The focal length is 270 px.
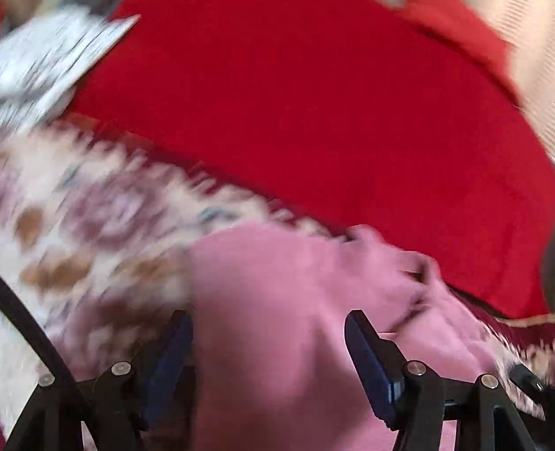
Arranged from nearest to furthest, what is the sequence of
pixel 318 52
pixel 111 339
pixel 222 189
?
pixel 111 339 < pixel 222 189 < pixel 318 52

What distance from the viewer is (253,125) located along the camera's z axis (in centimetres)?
42.0

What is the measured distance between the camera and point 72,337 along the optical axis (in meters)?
0.134

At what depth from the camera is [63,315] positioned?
0.141 m

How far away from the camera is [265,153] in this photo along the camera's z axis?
1.395 ft

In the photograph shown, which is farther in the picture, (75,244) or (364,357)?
(75,244)

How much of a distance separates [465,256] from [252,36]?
598mm

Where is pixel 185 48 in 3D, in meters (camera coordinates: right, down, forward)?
(-0.164, -0.330, 0.403)

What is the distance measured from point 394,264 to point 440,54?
50.2 centimetres

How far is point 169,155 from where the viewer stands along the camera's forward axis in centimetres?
37.0

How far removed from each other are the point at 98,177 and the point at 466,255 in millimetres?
647

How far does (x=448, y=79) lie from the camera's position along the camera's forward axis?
445mm

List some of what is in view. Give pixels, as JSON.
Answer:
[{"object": "white patterned cloth", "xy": [38, 59]}]

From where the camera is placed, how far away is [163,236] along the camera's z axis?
0.801ft

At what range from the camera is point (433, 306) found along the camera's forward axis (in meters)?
0.279

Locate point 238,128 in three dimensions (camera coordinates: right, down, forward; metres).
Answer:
(-0.062, -0.158, 0.418)

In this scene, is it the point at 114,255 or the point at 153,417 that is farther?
the point at 114,255

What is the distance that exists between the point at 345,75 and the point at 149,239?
1.391 ft
